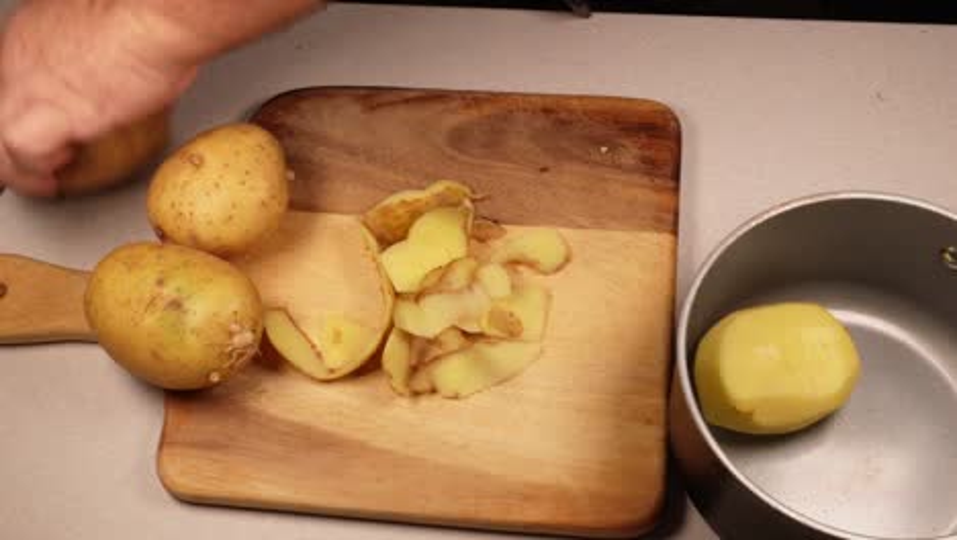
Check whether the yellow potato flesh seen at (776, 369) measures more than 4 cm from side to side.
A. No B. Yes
B
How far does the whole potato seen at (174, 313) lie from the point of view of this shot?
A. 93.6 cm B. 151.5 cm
A
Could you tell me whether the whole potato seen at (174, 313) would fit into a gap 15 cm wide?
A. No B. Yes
B
